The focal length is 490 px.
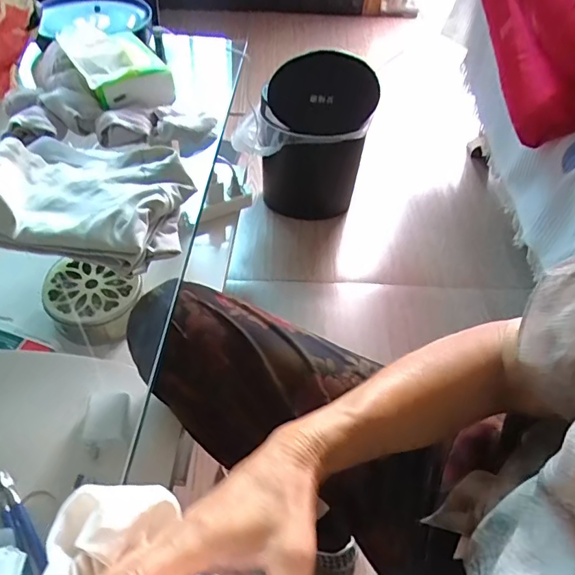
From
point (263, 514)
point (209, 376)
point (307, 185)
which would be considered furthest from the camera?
point (307, 185)

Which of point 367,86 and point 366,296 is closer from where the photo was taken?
point 367,86

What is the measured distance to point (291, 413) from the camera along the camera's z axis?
0.465 m

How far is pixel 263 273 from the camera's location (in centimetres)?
117.9

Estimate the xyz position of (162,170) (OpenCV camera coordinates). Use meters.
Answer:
(-0.133, -0.125, 0.514)

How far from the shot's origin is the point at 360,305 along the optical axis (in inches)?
43.10

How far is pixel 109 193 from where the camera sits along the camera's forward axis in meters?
0.504

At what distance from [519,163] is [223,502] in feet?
3.357

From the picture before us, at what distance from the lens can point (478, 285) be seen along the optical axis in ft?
3.669

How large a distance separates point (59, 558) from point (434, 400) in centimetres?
27.3

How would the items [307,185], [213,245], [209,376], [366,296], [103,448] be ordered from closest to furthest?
[209,376]
[103,448]
[213,245]
[366,296]
[307,185]

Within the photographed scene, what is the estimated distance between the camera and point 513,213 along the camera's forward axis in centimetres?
104.1

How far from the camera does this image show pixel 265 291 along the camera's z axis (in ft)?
3.622

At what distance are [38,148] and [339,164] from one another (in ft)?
2.272

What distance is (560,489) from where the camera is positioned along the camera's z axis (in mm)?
247

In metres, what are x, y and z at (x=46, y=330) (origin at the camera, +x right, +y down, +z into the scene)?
(-0.346, 0.062, 0.679)

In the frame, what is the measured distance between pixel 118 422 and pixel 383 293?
713 mm

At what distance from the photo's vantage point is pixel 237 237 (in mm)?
1151

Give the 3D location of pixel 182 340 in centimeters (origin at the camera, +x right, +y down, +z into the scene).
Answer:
(-10.3, 5.2, 47.0)

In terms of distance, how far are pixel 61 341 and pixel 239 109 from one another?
1.112 meters

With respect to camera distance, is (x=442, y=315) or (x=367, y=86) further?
(x=442, y=315)

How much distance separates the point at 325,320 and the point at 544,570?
0.865m

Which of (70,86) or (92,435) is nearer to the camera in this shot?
(92,435)
